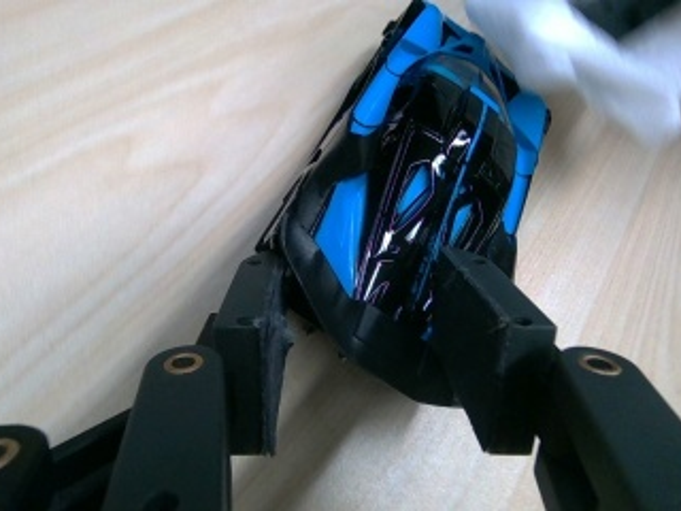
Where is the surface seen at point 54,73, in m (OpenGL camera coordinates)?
(-0.093, 0.059, -0.146)

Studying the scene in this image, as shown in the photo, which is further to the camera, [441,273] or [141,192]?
[141,192]

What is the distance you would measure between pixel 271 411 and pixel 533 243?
0.131 metres

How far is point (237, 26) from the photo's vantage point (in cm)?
18.1

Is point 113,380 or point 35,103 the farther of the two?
point 35,103

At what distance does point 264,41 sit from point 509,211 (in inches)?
4.69

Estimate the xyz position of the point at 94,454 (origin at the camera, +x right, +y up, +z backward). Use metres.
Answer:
(-0.034, -0.027, -0.061)

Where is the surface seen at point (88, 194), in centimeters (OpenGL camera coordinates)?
(-7.3, 1.8, -13.0)

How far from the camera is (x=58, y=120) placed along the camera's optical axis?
13.8 cm

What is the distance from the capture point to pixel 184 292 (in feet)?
0.413

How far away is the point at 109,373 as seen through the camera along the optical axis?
0.364 ft

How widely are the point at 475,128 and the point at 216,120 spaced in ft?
0.295

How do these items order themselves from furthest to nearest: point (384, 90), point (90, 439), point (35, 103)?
1. point (35, 103)
2. point (384, 90)
3. point (90, 439)

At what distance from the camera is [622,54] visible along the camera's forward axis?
0.143 m

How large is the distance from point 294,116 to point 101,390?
0.111 meters

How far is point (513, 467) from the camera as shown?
13.1cm

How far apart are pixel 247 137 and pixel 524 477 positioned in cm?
13.5

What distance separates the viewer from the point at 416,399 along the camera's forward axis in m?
0.090

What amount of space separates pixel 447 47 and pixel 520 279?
8.1 centimetres

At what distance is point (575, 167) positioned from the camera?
0.202 m

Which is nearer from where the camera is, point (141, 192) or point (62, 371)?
point (62, 371)

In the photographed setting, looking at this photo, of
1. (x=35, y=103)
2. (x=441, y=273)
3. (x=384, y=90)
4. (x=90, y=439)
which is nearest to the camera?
(x=90, y=439)

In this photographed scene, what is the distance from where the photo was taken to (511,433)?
0.075 metres
